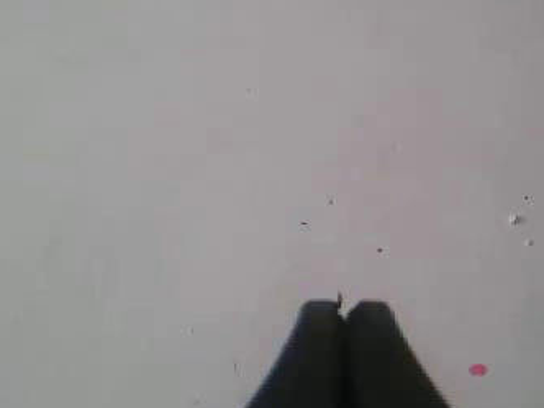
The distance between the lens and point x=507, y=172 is 13.0 inches.
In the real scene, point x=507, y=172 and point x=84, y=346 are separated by 7.1 inches, point to point.
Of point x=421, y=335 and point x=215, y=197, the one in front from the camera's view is point x=421, y=335.
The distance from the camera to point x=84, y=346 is 11.9 inches.
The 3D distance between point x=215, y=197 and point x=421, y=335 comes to 4.4 inches.
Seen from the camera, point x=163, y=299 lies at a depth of 12.3 inches.
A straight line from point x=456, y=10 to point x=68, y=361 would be 10.5 inches long.
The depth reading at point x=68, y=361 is 11.8 inches.
